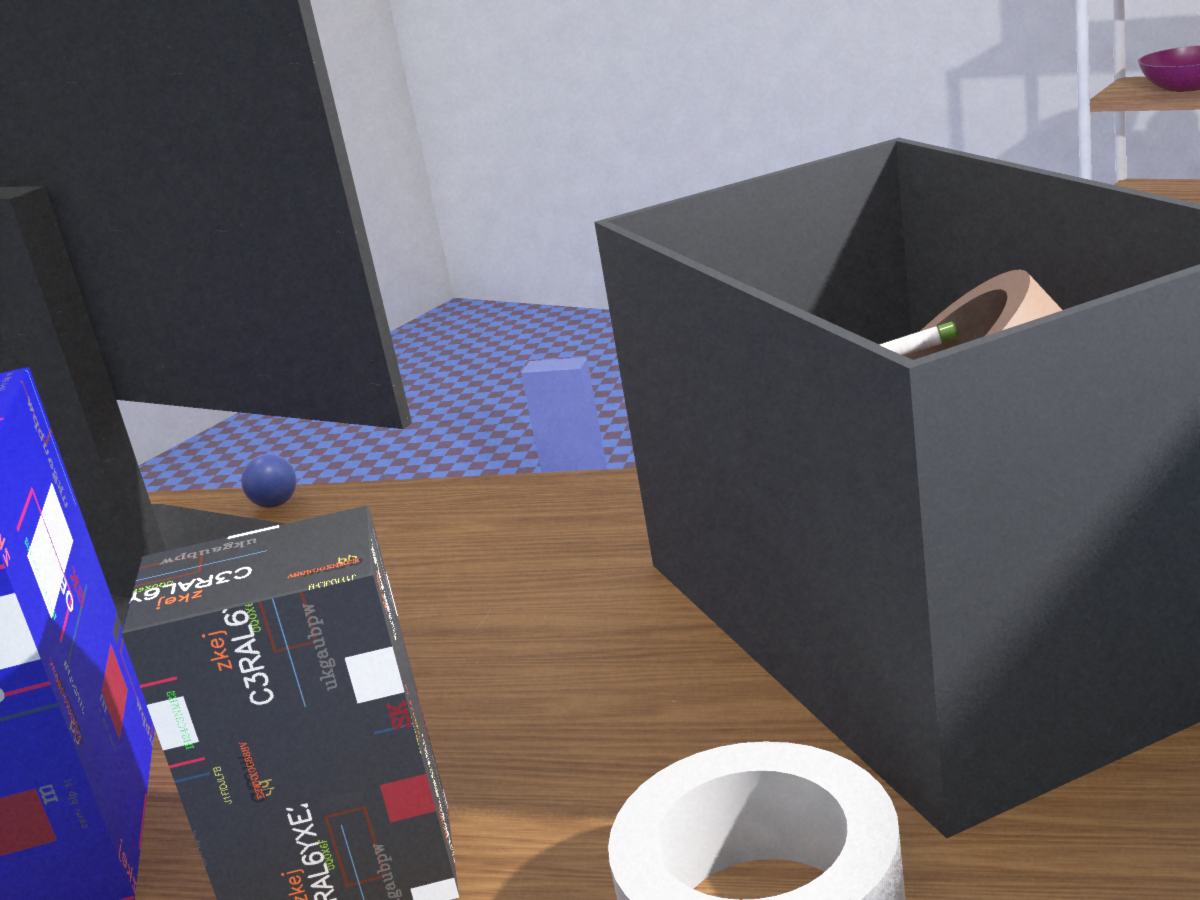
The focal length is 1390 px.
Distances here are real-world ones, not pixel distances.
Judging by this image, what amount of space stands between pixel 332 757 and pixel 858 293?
1.447ft

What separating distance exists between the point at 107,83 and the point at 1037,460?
522mm

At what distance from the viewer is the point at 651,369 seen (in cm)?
75.8

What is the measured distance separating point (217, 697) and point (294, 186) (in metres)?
0.279

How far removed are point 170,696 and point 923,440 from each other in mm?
311

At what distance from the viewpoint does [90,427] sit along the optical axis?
0.854 m

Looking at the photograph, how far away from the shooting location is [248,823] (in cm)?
58.3

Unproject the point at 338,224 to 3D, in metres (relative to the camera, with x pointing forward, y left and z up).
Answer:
(0.707, 0.133, 0.114)

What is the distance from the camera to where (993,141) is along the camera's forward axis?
319.3 cm

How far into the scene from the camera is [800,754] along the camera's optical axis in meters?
0.593

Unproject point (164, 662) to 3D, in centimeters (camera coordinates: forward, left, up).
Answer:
(54.8, 17.1, -8.4)

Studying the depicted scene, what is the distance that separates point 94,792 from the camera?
0.629 m

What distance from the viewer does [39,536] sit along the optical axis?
64.4 cm

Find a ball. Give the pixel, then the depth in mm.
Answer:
(268, 480), 1010 mm

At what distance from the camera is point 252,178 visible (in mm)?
724

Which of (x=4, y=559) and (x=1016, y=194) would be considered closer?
(x=4, y=559)

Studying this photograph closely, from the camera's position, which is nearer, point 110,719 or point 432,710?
point 110,719

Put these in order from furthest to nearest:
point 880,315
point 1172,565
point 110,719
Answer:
point 880,315, point 110,719, point 1172,565
